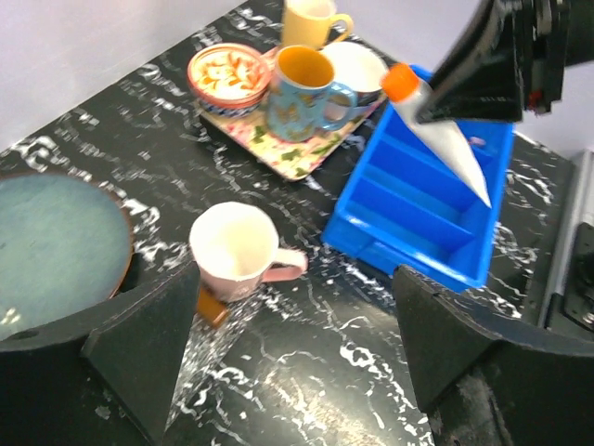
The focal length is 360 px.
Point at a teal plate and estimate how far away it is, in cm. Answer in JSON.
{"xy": [65, 229], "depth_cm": 42.6}
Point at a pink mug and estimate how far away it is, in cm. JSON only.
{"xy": [234, 237], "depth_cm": 35.7}
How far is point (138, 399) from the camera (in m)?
0.09
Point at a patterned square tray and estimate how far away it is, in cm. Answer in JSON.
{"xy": [293, 160], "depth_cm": 55.8}
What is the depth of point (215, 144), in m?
0.55
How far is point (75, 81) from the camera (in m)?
0.50
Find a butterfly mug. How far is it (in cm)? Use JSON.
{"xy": [302, 87], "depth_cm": 47.0}
